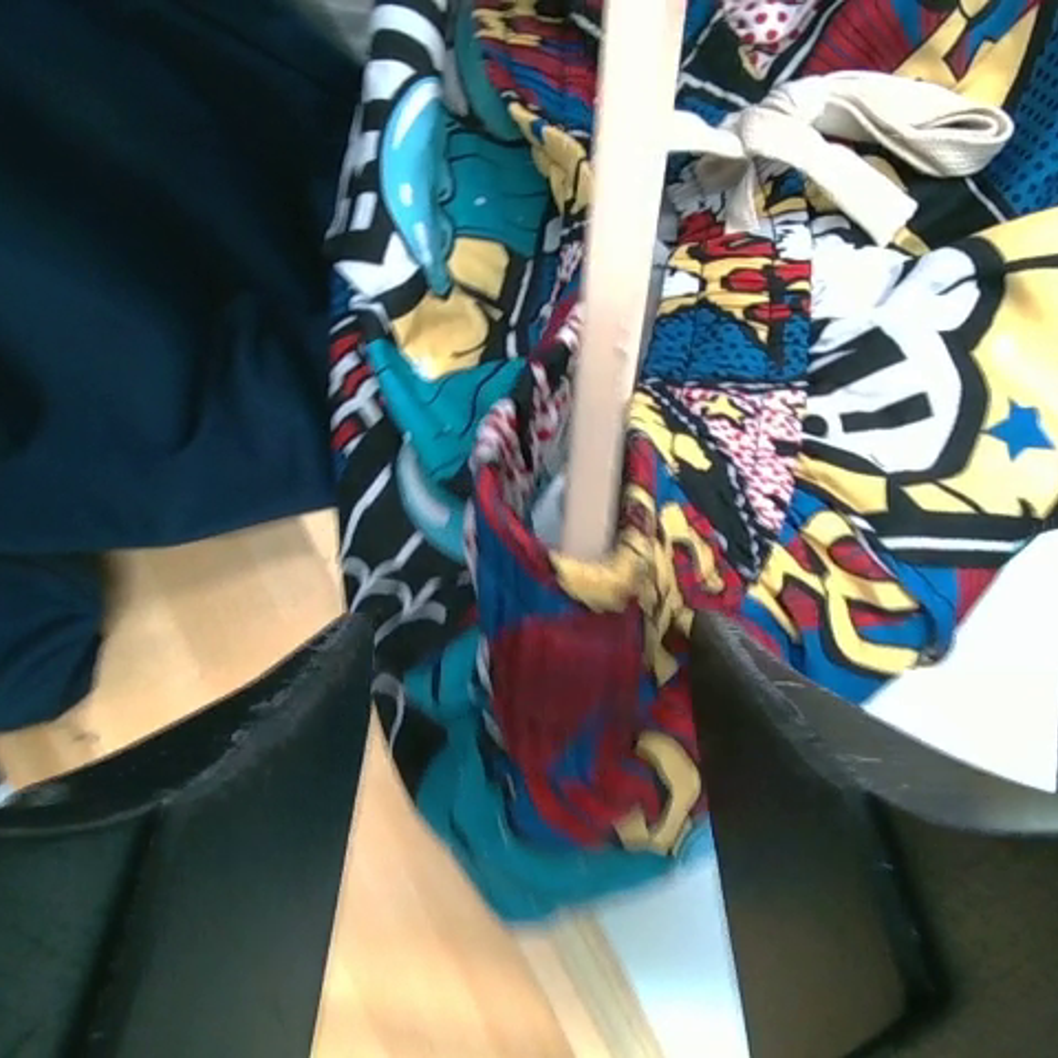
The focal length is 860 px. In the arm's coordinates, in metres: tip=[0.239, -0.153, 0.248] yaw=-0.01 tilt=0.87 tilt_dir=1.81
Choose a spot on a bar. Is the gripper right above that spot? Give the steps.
Bar: at (618, 265)
Where the gripper would land: (525, 627)
Error right in the image ≈ 0.019 m
Error up in the image ≈ 0.057 m
Image right, in the arm's axes = (cos(yaw), sin(yaw)) = (cos(-0.01), sin(-0.01)) = (1.000, -0.010)
Image up, in the arm's axes = (-sin(yaw), cos(yaw)) = (0.010, 1.000)
Move = error right × image right + error up × image up = 0.019 × (1.000, -0.010) + 0.057 × (0.010, 1.000) = (0.020, 0.057) m
Target = tip + move = (0.239, -0.153) + (0.020, 0.057) = (0.259, -0.096) m
Length of the move = √(0.020² + 0.057²) = 0.060 m
Lined up (within 0.02 m)? 0.060 ≥ 0.02, so no
